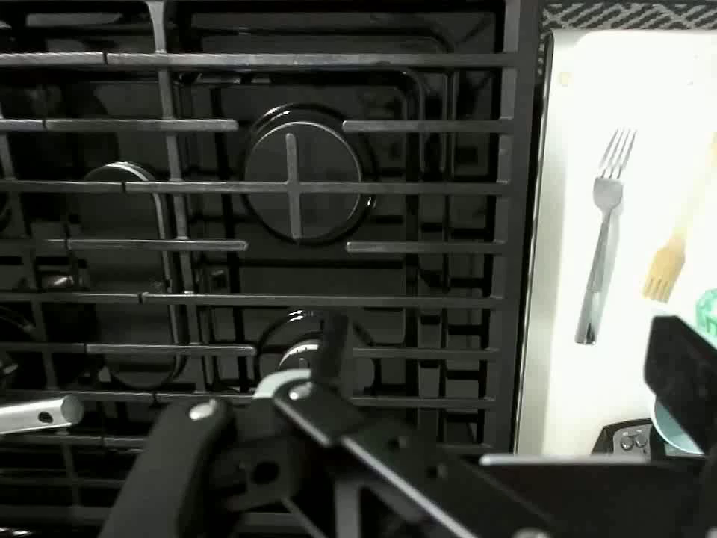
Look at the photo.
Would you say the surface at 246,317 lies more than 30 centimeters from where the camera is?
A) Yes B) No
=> A) Yes
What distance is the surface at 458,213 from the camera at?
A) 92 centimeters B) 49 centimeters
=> B) 49 centimeters
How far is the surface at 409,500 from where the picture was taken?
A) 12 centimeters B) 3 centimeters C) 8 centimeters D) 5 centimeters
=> C) 8 centimeters
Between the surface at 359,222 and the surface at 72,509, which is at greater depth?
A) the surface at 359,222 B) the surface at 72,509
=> B) the surface at 72,509
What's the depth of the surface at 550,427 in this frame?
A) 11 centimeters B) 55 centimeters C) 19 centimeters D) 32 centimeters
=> B) 55 centimeters
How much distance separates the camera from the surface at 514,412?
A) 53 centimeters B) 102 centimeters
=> A) 53 centimeters
